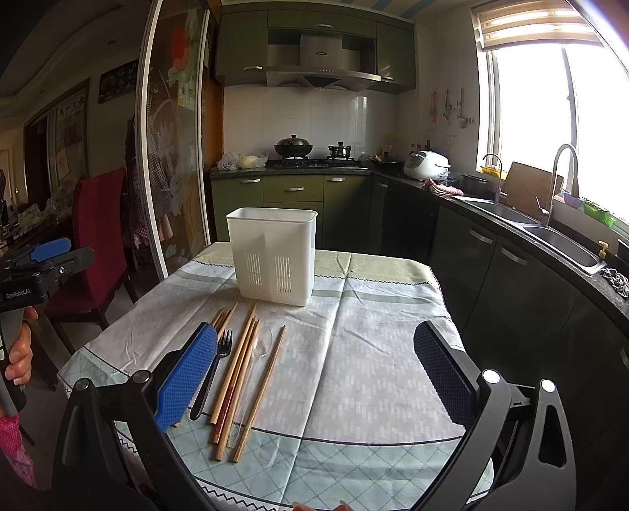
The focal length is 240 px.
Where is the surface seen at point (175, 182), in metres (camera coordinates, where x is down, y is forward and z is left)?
(-0.403, 1.076, 0.718)

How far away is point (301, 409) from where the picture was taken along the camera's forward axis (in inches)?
9.60

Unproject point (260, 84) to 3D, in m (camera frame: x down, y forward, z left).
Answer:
(-1.651, 1.810, 0.487)

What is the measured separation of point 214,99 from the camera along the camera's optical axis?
5.313ft

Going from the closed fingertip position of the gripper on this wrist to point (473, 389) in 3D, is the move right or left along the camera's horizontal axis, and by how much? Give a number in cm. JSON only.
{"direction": "right", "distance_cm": 5.2}

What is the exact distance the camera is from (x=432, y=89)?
152.4 cm

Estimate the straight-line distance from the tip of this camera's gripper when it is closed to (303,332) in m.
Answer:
0.248

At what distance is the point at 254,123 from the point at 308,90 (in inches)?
23.71

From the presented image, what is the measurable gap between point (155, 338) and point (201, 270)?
231 mm

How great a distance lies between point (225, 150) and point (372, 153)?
4.829 ft

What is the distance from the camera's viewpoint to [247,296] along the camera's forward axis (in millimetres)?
441

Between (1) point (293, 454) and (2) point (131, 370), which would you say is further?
(2) point (131, 370)

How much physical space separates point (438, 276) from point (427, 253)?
14.7 cm

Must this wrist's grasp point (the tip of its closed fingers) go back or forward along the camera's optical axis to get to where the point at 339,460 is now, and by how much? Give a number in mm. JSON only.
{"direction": "forward", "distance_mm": 55}

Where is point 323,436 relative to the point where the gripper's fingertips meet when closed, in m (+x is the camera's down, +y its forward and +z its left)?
(0.155, 0.082, -0.011)

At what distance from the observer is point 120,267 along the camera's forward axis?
1.042 m

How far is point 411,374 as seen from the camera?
0.932 ft

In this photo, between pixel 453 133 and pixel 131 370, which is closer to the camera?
pixel 131 370

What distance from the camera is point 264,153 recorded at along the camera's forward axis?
2.118m

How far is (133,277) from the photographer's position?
177.3 centimetres

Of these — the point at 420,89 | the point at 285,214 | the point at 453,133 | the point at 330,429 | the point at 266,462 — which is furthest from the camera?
the point at 420,89

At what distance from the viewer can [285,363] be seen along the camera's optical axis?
1.016 feet

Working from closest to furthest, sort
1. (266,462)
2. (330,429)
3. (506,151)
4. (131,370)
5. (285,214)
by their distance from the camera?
(266,462)
(330,429)
(131,370)
(285,214)
(506,151)

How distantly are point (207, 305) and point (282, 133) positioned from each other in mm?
2088

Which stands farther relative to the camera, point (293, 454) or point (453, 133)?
point (453, 133)

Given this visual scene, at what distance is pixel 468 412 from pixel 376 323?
1.099 ft

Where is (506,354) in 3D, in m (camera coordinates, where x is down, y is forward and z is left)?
(0.346, 0.618, -0.705)
